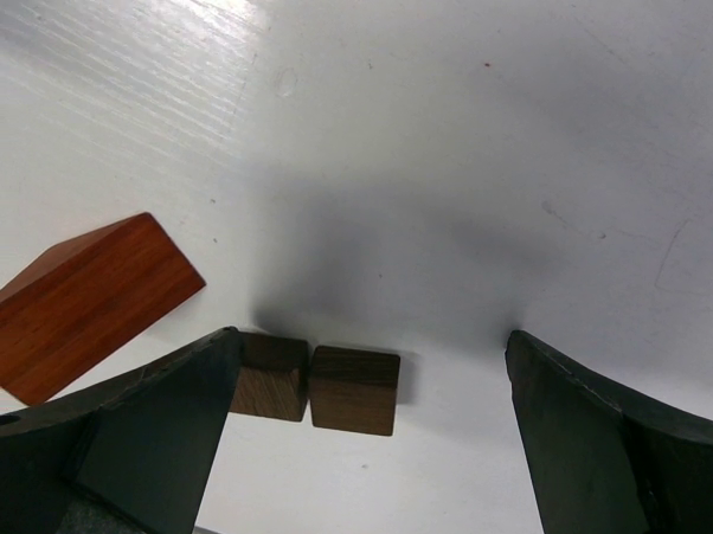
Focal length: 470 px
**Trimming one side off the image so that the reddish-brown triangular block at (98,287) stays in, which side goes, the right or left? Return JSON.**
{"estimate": "right"}

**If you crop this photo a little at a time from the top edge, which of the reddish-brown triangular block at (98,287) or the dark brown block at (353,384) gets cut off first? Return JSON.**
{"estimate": "the reddish-brown triangular block"}

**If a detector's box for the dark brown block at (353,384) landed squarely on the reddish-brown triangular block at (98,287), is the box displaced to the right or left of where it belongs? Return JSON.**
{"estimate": "left"}

